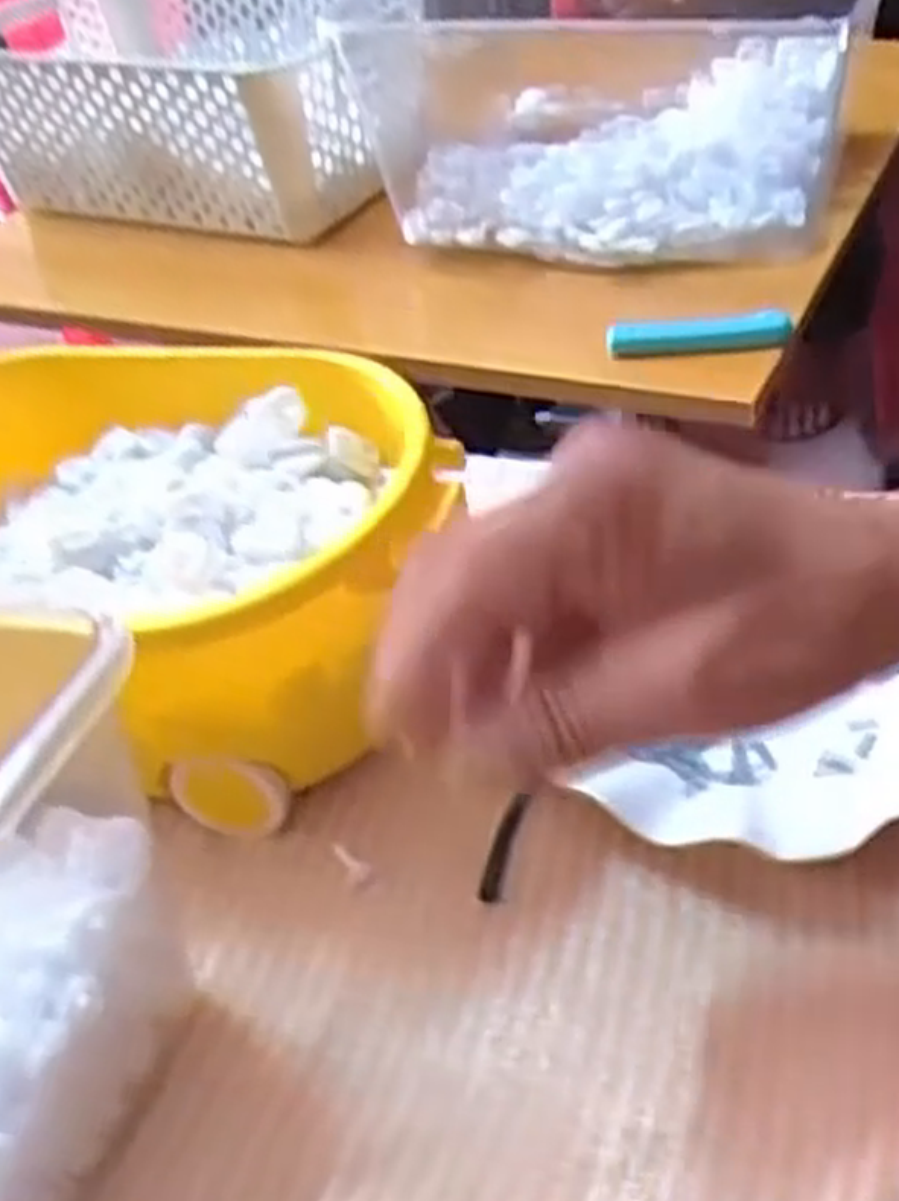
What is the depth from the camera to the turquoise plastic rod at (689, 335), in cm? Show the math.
Edges: (605, 344), (794, 329)
Real size across the line of sight: about 10.3 cm
Size in the image = sqrt((794 - 605)^2 + (344 - 329)^2) = 190 px
Focal length: about 1180 px
Depth = focal length * real size / size in the image = 1180 * 10.3 / 190 = 64.0 cm
